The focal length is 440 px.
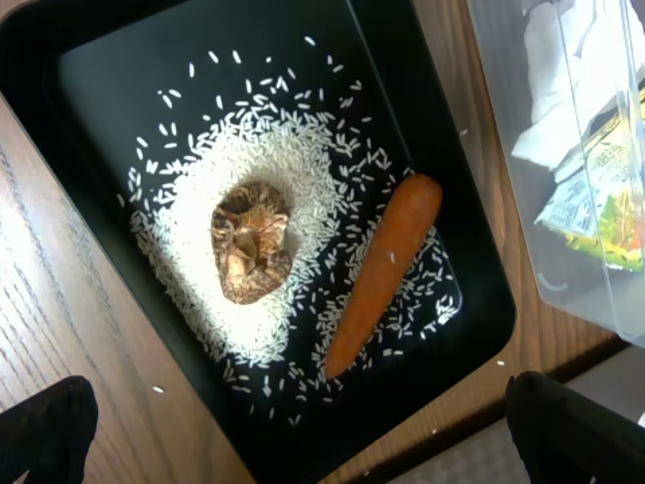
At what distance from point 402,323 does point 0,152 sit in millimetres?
249

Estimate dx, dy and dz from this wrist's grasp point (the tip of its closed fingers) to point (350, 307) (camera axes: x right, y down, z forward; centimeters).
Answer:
(2.2, 0.6, 17.1)

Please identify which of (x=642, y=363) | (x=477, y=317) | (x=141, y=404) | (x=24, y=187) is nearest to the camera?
(x=24, y=187)

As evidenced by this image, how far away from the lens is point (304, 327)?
0.888ft

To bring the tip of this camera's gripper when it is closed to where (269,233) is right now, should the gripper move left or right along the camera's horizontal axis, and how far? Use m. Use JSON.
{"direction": "left", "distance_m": 0.023}

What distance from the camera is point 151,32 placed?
0.213 metres

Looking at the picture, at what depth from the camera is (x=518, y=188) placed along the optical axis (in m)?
0.310

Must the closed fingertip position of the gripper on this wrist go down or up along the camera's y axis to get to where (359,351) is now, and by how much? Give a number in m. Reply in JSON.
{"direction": "down", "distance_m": 0.038}

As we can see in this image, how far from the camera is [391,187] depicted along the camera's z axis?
0.276 metres

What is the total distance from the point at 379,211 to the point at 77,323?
18.5 centimetres

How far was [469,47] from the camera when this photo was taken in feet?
0.917

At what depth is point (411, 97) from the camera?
251 mm

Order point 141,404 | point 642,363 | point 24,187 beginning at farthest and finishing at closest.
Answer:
point 642,363
point 141,404
point 24,187

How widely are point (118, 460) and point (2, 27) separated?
0.228 meters

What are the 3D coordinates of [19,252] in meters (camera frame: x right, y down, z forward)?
(-0.152, 0.005, 0.210)

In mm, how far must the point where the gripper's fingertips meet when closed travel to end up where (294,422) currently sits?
205

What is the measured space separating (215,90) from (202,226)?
0.073 meters

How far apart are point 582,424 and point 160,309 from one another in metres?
0.209

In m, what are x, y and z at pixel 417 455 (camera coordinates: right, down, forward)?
(0.070, 0.157, 0.323)

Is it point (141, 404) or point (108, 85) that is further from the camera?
point (141, 404)

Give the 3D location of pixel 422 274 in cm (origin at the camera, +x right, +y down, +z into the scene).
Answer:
(6.7, 2.2, 29.6)

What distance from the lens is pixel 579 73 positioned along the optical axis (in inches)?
9.04

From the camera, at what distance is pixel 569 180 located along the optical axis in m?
0.268

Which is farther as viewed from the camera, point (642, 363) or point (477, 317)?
point (642, 363)

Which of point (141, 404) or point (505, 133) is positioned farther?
point (505, 133)

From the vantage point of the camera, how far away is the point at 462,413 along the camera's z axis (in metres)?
0.334

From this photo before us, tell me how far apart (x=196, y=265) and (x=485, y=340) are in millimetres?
192
